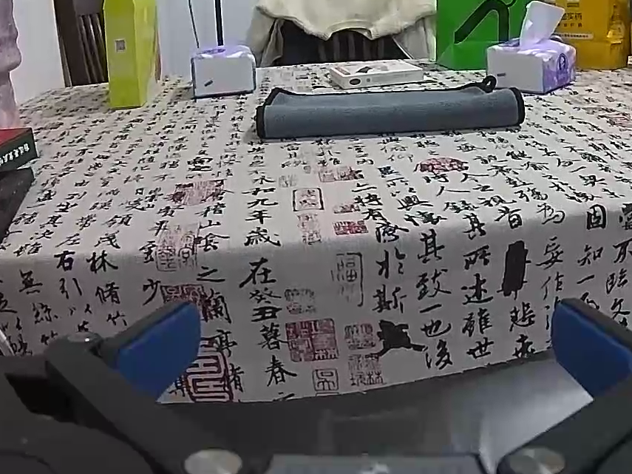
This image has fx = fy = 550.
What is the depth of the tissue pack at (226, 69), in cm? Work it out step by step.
Real size ≈ 10.0 cm
Endpoints: (191, 73), (255, 67)
Apparent size = √((255 − 191)² + (73 − 67)²) = 64 px
Depth = focal length × real size / apparent size = 550 × 10.0 / 64 = 85.9 cm
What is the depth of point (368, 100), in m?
0.62
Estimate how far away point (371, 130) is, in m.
0.59
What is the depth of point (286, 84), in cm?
90.7
